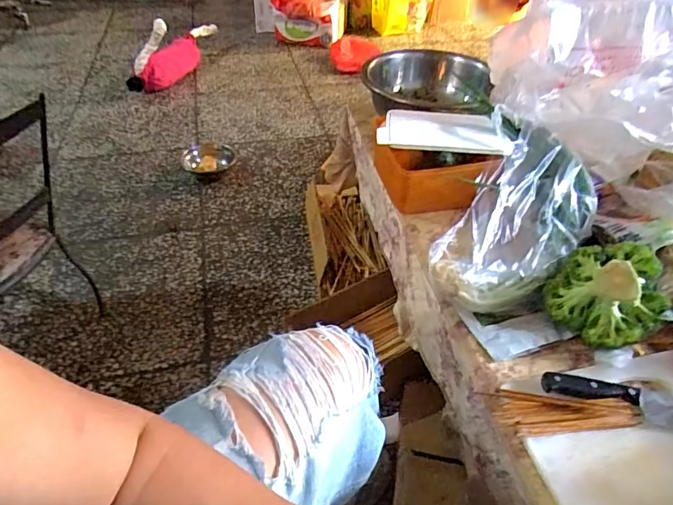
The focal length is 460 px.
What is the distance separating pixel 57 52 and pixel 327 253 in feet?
6.949

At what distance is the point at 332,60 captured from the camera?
252.2cm

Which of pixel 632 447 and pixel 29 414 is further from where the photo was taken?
pixel 632 447

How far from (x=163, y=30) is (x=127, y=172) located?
66.8cm

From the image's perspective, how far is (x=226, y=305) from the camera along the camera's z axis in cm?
115.7

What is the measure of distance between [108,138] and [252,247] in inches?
32.04

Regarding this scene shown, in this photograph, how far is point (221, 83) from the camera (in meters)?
2.140

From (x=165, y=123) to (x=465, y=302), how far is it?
1.583 meters

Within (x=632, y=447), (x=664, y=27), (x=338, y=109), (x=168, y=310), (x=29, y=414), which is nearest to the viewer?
(x=29, y=414)

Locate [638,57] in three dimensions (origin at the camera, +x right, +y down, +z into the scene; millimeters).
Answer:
(467, -302, 712)

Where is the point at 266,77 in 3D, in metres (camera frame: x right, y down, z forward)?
(-0.361, -0.902, 2.364)

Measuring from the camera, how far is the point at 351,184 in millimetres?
1244

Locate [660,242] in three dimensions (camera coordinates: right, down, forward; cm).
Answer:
(47.9, -1.4, 67.9)

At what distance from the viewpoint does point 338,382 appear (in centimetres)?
47.5

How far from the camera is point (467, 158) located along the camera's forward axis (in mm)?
721

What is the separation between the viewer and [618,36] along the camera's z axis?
70.6 cm

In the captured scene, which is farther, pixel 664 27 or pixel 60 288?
pixel 60 288

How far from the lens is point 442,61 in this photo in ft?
3.526

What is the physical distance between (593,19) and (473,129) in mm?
239

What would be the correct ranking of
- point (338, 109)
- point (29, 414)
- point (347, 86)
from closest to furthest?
point (29, 414), point (338, 109), point (347, 86)

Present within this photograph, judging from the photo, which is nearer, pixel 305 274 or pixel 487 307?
pixel 487 307

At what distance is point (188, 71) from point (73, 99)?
1.632ft

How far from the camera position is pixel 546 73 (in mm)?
727
